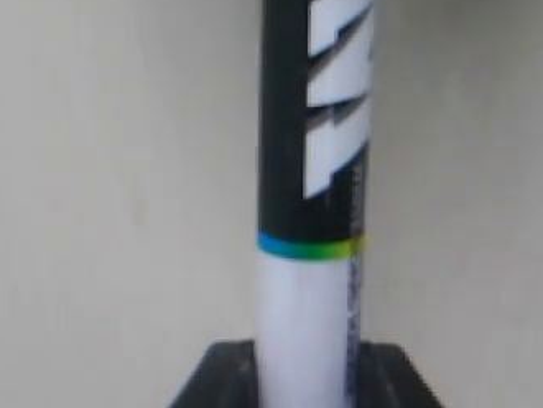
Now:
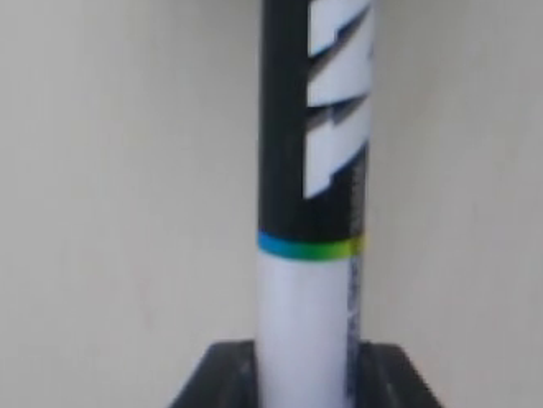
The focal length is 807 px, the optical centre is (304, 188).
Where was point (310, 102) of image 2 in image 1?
moved
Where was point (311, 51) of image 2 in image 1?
moved
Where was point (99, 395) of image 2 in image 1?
[94, 297]
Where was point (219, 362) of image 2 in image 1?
on the gripper
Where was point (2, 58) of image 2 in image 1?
out of view
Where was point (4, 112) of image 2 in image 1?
out of view
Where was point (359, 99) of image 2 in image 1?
moved
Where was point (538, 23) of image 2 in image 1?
out of view
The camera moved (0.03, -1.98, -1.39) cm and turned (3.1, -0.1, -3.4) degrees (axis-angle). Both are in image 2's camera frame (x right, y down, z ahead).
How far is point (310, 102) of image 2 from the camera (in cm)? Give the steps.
Same point in image 1: it moved, so can't triangulate
Depth ~ 9.2 cm
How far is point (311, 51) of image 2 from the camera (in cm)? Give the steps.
Same point in image 1: it moved, so can't triangulate
Depth ~ 9.0 cm
